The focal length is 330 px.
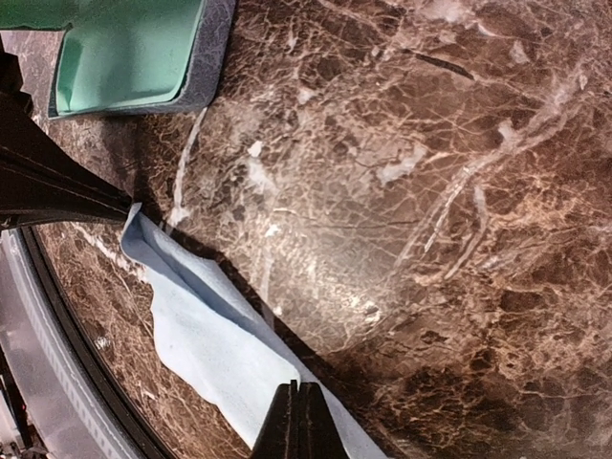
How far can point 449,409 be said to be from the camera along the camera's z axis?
8.2 centimetres

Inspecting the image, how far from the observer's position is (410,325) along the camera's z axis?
0.09 m

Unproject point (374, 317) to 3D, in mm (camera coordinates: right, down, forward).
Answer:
(23, 26, 92)

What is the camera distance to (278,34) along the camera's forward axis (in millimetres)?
100

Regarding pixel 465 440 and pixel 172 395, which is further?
pixel 172 395

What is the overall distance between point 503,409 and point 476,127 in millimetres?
81

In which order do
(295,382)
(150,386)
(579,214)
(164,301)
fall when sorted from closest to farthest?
(579,214) → (295,382) → (164,301) → (150,386)

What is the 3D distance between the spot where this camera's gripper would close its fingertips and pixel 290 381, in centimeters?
0.8

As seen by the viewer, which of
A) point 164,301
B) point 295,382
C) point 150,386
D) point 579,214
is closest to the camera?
point 579,214

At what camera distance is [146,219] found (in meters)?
0.13

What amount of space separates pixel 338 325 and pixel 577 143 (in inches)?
3.41

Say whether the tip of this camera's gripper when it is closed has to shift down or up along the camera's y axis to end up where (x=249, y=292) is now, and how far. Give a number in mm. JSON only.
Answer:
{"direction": "up", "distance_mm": 30}

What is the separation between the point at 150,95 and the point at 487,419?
0.18m

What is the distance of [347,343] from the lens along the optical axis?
9.7 cm

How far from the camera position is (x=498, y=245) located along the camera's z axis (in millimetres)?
74

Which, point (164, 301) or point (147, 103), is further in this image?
point (164, 301)

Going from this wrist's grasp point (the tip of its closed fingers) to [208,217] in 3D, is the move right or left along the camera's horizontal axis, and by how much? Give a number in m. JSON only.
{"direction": "left", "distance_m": 0.034}

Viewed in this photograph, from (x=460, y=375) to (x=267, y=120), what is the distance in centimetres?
10.0

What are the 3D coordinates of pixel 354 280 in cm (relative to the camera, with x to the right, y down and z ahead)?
(1.7, 1.5, 9.5)

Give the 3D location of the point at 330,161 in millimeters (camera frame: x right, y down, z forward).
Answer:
(10, -20, 95)

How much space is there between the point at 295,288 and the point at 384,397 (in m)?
0.05

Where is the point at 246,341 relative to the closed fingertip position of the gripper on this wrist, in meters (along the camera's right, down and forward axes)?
(-0.018, -0.013, 0.017)

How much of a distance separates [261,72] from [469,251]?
3.43 inches

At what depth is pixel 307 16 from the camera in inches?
3.69

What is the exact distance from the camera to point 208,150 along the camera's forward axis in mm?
118

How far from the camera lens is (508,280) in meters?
0.07
